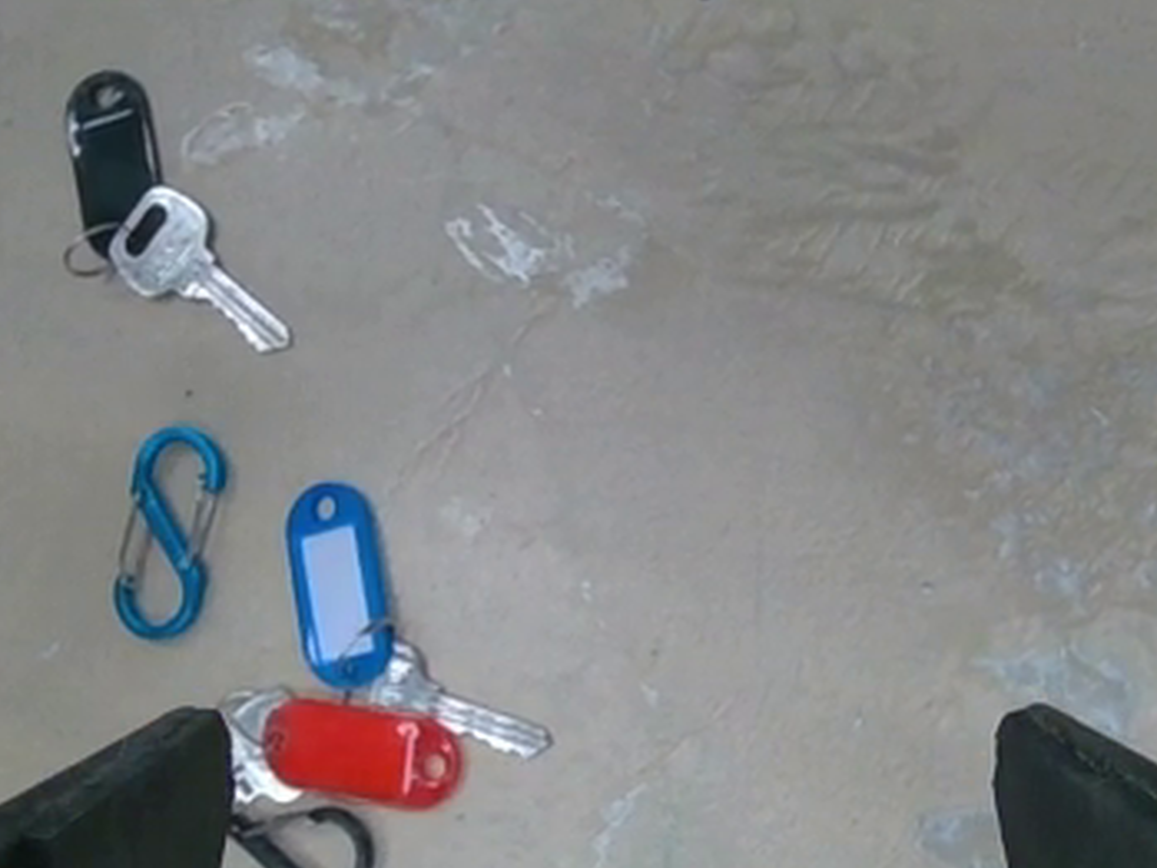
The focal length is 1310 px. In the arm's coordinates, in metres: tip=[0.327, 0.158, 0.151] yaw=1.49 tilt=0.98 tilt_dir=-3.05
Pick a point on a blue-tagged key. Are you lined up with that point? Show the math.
Blue-tagged key: pixel (333, 581)
Where the gripper would land if lowered straight down: (773, 706)
Gap right in the picture: about -0.102 m
Gap up in the picture: about 0.030 m
Picture right, in the arm's axes = (cos(yaw), sin(yaw)) = (cos(1.49), sin(1.49)) = (0.081, 0.997)
Picture up, in the arm's axes = (-sin(yaw), cos(yaw)) = (-0.997, 0.081)
Move = gap right * picture right + gap up * picture up = -0.102 * (0.081, 0.997) + 0.030 * (-0.997, 0.081) = (-0.038, -0.099) m
Target = tip + move = (0.327, 0.158) + (-0.038, -0.099) = (0.289, 0.059) m
Distance to move = sqrt((-0.038)^2 + (-0.099)^2) = 0.106 m
Lined up (within 0.02 m)? 0.106 >= 0.02, so no
